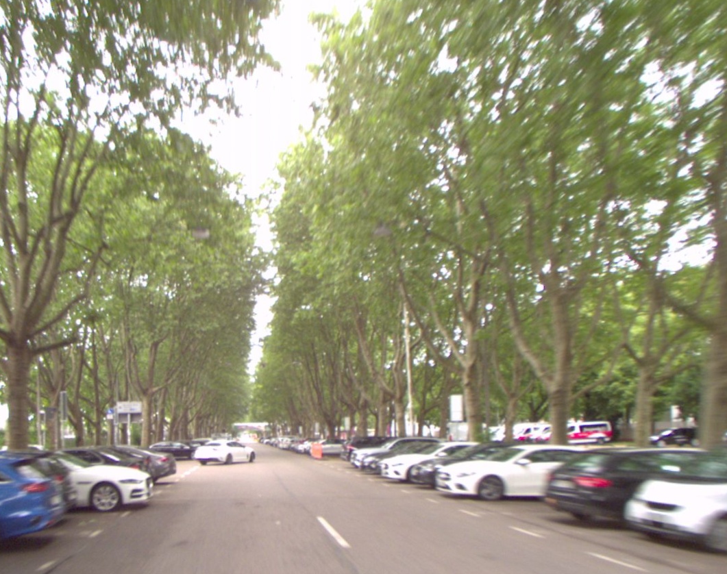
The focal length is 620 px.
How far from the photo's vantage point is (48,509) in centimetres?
801

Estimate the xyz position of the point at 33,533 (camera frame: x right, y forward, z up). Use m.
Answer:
(-4.55, 7.45, -3.25)

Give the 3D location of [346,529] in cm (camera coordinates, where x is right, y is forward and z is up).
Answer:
(-30, 1059, -419)

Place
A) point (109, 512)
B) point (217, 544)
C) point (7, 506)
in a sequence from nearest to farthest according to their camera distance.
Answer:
1. point (7, 506)
2. point (217, 544)
3. point (109, 512)

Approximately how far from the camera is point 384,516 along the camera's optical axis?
12.7 meters

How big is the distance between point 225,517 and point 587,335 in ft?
117

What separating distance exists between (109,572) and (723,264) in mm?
14881

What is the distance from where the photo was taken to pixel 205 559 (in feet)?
25.5

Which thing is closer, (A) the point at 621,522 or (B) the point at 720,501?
(B) the point at 720,501

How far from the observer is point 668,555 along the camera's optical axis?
9459 millimetres

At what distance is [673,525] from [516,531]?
2.62 m

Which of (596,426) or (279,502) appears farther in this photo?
(596,426)

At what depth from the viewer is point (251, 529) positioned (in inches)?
414

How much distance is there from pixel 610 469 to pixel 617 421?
66.4 meters

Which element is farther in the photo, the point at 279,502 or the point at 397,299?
the point at 397,299

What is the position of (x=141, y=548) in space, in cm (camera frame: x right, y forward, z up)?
(-337, 850, -386)

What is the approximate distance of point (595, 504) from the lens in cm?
1085

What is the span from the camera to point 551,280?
2250 centimetres

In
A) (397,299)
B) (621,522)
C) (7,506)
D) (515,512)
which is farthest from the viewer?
(397,299)

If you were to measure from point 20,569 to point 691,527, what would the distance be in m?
9.10

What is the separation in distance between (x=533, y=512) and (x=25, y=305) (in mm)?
16148

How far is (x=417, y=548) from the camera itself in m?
9.07

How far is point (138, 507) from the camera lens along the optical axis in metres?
12.3
